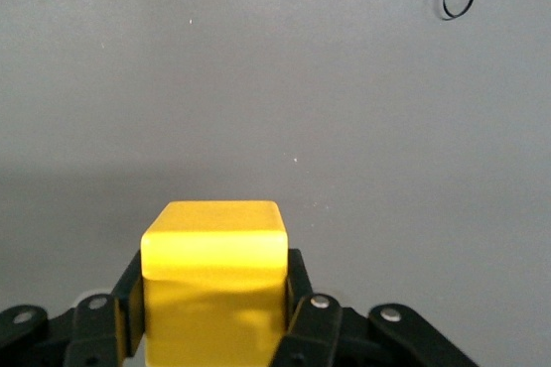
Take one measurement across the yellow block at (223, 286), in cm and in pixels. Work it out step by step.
Actual size ≈ 4.8 cm
Edges: (144, 286), (284, 286)
Size in pixels = 284 - 144 = 140 px
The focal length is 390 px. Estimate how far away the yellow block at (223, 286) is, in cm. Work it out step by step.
Depth = focal length × actual size / size in pixels = 390 × 4.8 / 140 = 13.4 cm
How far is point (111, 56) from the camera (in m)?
0.511
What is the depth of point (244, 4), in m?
0.497
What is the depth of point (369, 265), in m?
0.570
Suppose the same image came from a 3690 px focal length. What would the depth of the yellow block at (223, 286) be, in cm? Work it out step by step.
Depth = focal length × actual size / size in pixels = 3690 × 4.8 / 140 = 126.5 cm
